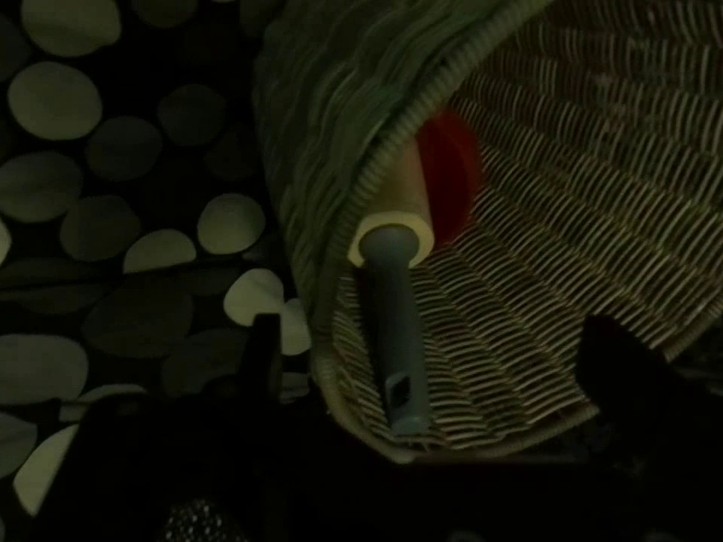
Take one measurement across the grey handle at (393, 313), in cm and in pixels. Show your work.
True size ≈ 12.8 cm
Edges: (387, 226), (402, 434)
Apparent size = √((402 - 387)² + (434 - 226)²) = 209 px
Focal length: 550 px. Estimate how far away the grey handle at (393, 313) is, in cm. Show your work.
Depth = focal length × true size / apparent size = 550 × 12.8 / 209 = 33.7 cm
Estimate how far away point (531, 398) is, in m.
0.34
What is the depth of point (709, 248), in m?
0.35
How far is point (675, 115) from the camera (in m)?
0.36
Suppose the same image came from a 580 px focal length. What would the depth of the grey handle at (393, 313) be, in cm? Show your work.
Depth = focal length × true size / apparent size = 580 × 12.8 / 209 = 35.5 cm
